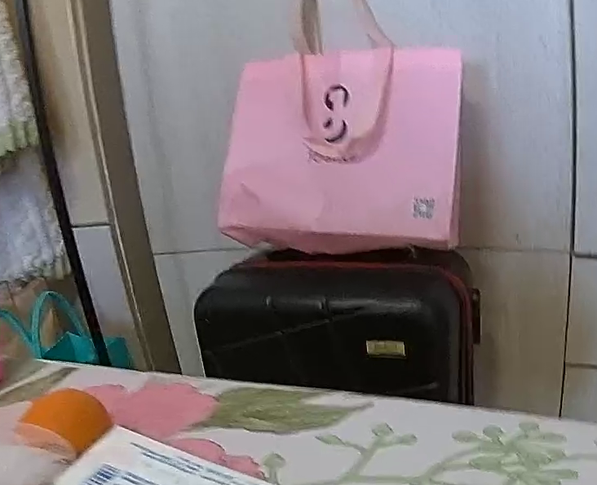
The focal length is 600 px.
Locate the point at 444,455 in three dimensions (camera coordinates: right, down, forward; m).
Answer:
(0.059, 0.084, 0.227)

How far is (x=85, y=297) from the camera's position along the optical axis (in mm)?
883

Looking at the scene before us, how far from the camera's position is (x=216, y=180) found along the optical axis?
0.989m

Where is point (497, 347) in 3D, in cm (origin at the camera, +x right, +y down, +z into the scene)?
(31.5, 16.1, 91.9)

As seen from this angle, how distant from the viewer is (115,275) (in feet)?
4.184

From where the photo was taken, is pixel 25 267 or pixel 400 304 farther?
pixel 25 267

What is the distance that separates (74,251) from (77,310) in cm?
51.3

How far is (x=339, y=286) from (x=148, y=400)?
0.475m

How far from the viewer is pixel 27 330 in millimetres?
1142

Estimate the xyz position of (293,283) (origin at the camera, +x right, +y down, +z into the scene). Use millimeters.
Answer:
(-7, 52, 783)

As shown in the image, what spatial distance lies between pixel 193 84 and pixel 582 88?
576 millimetres

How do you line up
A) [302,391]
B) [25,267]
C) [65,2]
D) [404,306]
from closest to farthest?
[302,391] → [404,306] → [65,2] → [25,267]

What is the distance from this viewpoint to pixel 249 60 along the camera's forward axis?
0.906 m

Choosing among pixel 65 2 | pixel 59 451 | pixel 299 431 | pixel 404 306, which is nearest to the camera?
pixel 59 451

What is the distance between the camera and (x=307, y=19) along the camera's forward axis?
85.6cm

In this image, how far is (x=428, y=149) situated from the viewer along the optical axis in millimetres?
725

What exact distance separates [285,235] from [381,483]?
0.600m

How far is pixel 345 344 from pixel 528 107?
41.3 cm

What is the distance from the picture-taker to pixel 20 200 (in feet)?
3.916

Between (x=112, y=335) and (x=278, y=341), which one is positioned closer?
(x=278, y=341)

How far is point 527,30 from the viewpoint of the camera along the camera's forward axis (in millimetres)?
758

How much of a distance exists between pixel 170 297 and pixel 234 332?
0.345 metres

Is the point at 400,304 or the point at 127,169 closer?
the point at 400,304
